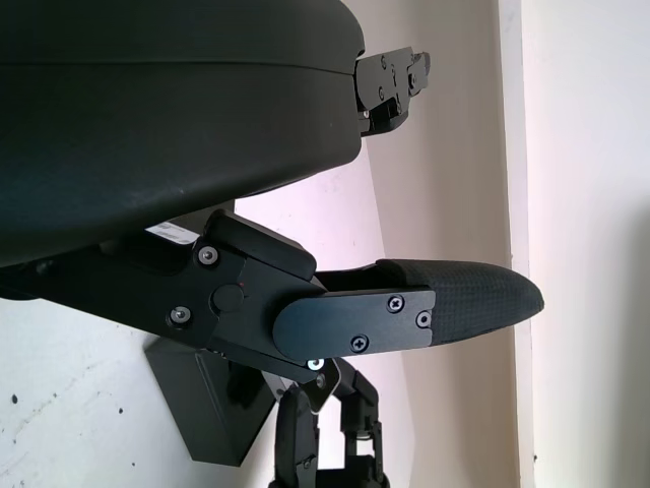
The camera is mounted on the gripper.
| the surface at [431, 416] distance from viewpoint (cm) | 58.4 |
| the surface at [80, 369] distance from viewpoint (cm) | 17.0 |
| the surface at [579, 334] distance from viewpoint (cm) | 45.5 |
